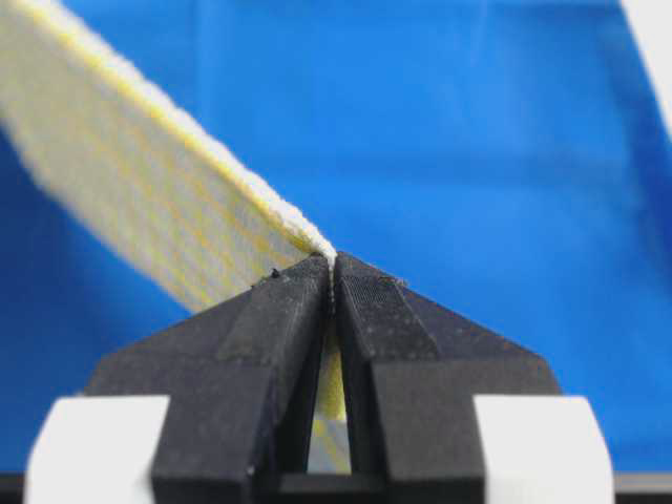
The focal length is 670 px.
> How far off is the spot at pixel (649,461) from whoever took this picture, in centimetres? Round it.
33
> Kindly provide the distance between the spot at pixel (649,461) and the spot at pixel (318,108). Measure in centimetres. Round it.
26
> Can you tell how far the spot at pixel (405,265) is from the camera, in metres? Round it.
0.35
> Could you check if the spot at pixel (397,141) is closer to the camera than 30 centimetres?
No.
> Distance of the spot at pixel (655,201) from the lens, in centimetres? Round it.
40
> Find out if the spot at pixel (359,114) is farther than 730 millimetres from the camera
No.
